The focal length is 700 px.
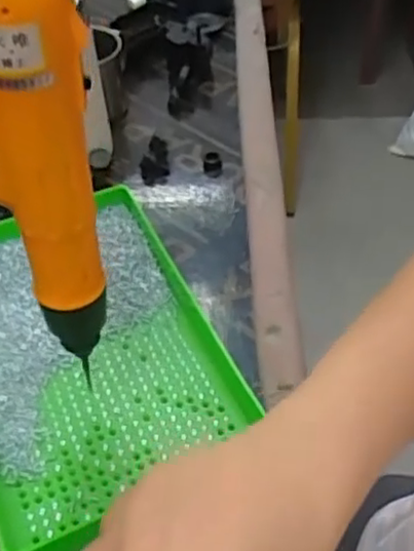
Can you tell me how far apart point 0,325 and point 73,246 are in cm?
18.2

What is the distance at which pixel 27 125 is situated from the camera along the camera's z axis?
10.06 inches

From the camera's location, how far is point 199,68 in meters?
0.695

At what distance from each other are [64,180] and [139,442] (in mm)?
186

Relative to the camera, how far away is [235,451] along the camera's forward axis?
0.278 meters

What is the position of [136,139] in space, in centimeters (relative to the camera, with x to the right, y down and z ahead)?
(-6.4, -12.6, 64.7)

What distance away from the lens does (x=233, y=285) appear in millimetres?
503

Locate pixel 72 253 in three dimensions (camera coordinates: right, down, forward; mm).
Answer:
(-57, -9, 301)

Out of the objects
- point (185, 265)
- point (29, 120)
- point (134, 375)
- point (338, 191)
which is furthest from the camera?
point (338, 191)

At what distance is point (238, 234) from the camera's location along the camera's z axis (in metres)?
0.538

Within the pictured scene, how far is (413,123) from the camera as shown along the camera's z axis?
73.84 inches

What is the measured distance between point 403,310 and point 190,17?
0.540 m

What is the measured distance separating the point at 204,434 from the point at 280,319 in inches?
3.86

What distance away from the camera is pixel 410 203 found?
1.841 metres

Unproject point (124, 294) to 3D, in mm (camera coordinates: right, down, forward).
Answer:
(-55, 13, 478)

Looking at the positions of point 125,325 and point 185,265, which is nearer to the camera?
point 125,325

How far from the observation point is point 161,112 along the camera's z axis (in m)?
0.679

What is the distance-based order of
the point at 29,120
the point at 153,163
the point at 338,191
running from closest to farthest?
the point at 29,120, the point at 153,163, the point at 338,191

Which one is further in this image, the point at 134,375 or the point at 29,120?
the point at 134,375

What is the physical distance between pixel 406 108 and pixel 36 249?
1.998m

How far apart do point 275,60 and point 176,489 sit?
147.0 cm

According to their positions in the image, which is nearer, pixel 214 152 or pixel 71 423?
pixel 71 423

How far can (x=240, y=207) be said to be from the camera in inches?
22.01
